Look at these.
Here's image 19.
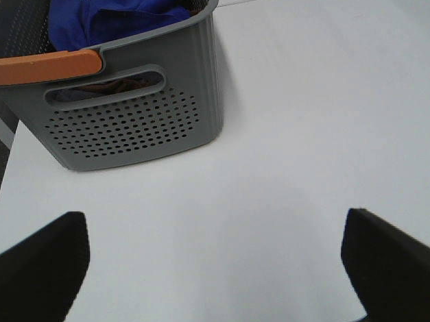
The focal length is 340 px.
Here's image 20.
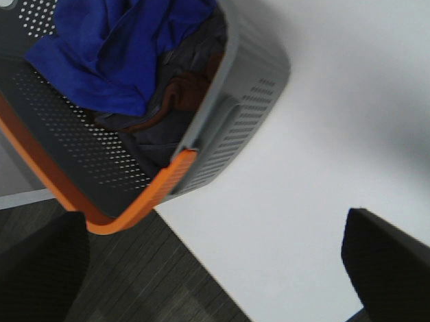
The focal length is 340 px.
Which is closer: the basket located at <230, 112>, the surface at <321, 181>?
the basket located at <230, 112>
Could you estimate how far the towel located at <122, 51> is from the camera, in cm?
43.2 cm
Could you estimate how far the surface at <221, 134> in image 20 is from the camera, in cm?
33.0 cm
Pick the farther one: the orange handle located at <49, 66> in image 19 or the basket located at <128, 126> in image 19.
the basket
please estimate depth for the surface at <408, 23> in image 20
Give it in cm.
36.0 cm
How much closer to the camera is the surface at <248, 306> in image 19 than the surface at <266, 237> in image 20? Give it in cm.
11.8 cm
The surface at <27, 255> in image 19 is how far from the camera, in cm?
8.8 cm
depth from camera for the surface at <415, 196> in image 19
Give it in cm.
38.9 cm
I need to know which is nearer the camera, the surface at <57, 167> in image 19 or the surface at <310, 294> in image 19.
the surface at <310, 294> in image 19
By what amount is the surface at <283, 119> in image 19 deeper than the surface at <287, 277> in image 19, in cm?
12.6 cm
